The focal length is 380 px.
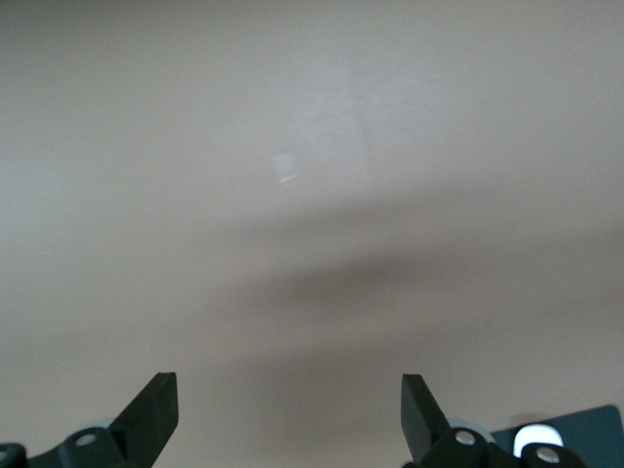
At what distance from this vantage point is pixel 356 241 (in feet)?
1.49

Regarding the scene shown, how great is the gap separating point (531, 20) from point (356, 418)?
508 mm

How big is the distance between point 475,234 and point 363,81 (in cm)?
21.6

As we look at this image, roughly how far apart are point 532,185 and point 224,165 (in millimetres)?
353

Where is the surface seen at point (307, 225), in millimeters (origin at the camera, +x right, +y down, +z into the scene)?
(-5, -10, 454)

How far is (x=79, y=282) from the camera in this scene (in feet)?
1.61

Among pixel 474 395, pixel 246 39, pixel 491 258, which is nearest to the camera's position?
pixel 246 39

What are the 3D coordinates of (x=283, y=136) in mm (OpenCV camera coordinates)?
(-33, -111, 435)

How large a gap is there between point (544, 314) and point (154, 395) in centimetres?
46.8

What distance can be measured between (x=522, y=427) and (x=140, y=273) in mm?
529

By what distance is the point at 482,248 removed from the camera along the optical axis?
44.4cm

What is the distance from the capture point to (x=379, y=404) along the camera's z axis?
0.49 m

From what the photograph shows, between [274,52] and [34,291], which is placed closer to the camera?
[274,52]

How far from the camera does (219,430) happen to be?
521mm

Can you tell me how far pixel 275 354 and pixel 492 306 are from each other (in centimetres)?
27.7

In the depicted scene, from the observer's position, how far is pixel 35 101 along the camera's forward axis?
1.467 ft

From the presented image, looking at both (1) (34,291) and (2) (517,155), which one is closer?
(2) (517,155)

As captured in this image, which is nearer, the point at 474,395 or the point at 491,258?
the point at 491,258

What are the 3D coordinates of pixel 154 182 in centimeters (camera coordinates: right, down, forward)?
(-18.9, -6.2, 45.7)

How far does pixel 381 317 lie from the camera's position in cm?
47.0

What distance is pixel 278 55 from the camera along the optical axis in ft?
1.37

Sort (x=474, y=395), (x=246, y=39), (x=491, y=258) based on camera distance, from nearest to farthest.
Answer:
(x=246, y=39) → (x=491, y=258) → (x=474, y=395)

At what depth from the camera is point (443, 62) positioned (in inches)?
16.00
